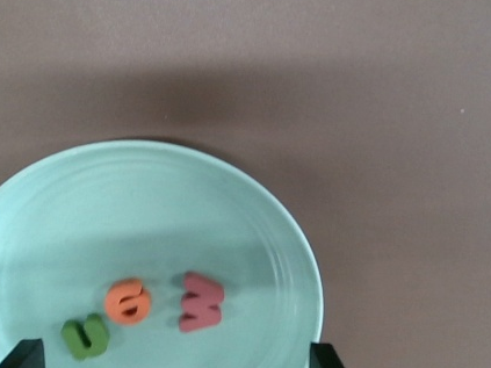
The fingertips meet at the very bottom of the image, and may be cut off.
**Question:** Are my finger tips less than 6 in off from the blue plate seen at (98, 215)?
**Answer:** yes

